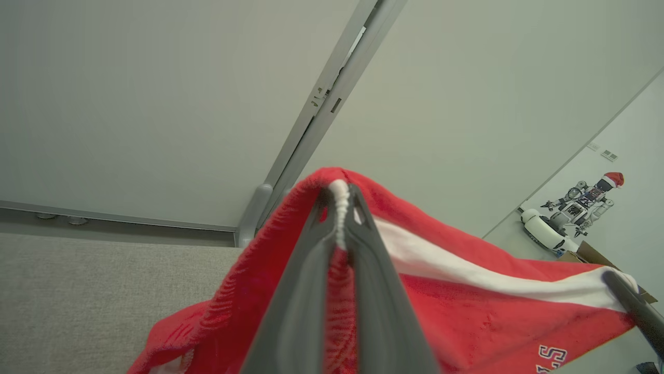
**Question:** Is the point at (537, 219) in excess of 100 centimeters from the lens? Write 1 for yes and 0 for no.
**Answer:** 1

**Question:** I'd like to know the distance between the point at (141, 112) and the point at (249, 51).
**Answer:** 21.6 centimeters

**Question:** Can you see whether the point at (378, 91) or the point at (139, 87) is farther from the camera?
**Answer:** the point at (378, 91)

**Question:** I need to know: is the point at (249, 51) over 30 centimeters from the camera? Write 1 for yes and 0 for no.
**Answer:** 1

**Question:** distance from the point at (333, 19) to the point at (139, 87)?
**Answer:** 34.7 centimeters

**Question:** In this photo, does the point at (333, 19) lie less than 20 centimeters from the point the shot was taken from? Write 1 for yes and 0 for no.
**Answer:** 0

